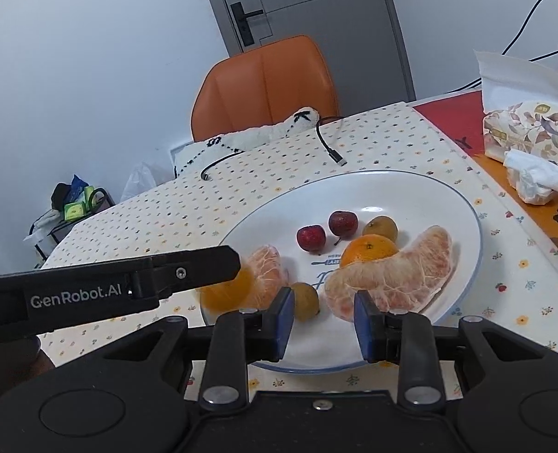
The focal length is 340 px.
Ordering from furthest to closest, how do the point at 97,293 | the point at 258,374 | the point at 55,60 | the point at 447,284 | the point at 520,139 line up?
the point at 55,60, the point at 520,139, the point at 258,374, the point at 447,284, the point at 97,293

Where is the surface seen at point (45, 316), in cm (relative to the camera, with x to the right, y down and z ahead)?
(-7.4, 2.8, 8.7)

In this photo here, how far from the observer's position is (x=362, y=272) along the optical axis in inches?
7.95

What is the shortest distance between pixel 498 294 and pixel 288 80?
859mm

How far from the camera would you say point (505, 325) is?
0.173 meters

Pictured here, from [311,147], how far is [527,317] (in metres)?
0.407

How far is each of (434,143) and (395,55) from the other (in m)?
1.522

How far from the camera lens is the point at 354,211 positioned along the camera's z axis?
1.015 feet

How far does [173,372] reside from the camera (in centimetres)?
7.3

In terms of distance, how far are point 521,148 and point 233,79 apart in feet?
2.916

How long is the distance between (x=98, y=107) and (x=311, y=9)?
1.274 m

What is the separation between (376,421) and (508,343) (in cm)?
4.4

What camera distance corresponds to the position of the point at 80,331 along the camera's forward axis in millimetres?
333

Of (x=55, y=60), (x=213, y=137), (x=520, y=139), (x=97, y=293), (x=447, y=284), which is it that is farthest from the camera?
(x=55, y=60)

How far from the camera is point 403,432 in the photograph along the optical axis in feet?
0.152

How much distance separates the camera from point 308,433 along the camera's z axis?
0.161 feet

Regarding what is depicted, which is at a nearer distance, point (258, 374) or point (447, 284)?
point (447, 284)

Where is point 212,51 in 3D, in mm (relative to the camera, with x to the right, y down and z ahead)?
(-366, -889, 1585)

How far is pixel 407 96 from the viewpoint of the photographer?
5.662 feet

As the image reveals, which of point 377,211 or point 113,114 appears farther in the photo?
point 113,114

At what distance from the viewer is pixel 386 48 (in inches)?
62.38

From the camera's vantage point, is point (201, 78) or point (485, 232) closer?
point (485, 232)

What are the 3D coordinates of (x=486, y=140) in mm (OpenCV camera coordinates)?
(223, -93, 317)
